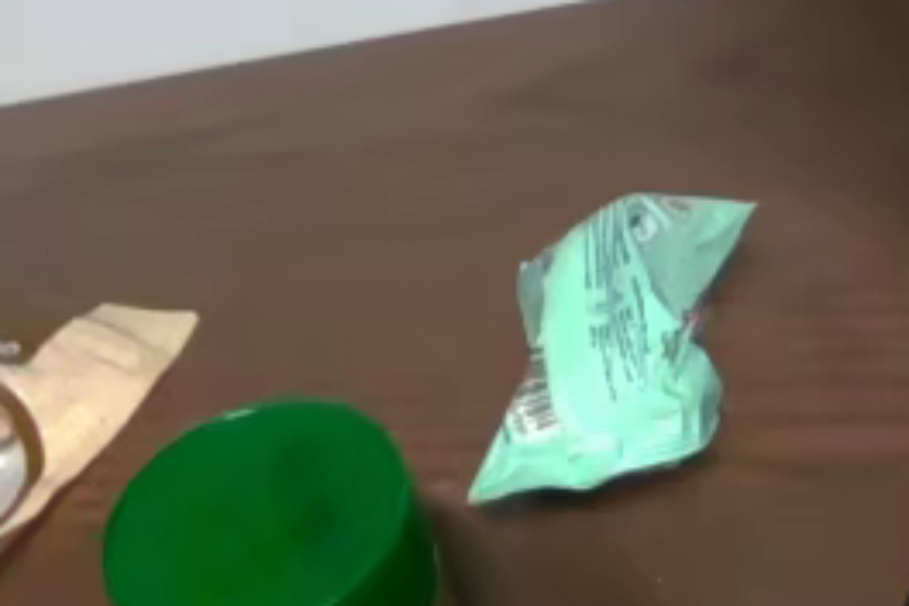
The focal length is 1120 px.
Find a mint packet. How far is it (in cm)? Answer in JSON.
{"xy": [618, 394], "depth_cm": 29.3}
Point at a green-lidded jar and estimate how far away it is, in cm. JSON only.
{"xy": [273, 580], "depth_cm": 21.4}
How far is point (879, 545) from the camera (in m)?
0.282
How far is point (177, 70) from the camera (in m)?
0.662
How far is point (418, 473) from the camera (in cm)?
34.4
